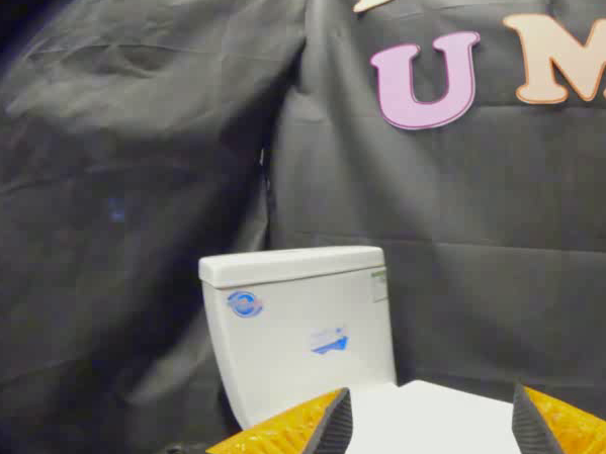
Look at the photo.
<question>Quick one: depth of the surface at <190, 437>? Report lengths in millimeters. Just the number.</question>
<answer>572</answer>
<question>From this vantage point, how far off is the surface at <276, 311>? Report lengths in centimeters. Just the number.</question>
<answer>49.6</answer>
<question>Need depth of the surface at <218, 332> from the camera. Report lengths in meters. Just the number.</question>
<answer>0.474</answer>
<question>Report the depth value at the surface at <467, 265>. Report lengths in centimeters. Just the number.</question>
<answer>65.9</answer>
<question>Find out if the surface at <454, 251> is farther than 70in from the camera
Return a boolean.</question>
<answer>false</answer>
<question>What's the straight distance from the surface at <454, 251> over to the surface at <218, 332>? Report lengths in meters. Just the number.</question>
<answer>0.532</answer>
